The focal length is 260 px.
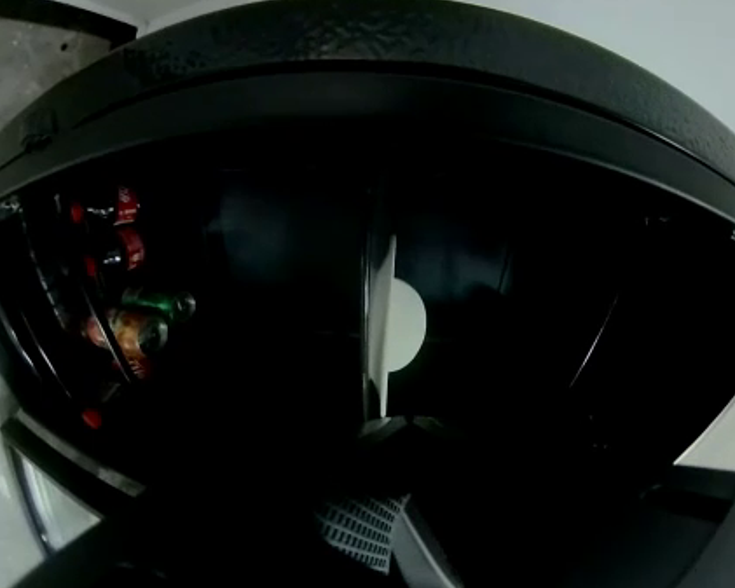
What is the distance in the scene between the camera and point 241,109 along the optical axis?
5.5cm

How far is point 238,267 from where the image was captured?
407 millimetres

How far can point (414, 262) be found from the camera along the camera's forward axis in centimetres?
37.1

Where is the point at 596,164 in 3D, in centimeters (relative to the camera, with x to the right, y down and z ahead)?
(5.9, -3.5, 4.9)

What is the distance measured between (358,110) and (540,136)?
43 millimetres

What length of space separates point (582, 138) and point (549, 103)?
0.52 inches

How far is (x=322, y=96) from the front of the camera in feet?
0.17

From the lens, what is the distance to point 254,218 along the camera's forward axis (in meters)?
0.37

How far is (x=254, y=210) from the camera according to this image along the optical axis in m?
0.36

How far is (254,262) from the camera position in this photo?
15.78 inches

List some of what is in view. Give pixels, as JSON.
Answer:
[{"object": "door rack", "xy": [121, 306]}]

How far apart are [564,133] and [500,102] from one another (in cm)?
1.9

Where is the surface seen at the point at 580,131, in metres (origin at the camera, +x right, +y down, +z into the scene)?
(0.050, -0.040, 0.044)

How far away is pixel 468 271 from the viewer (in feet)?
1.21
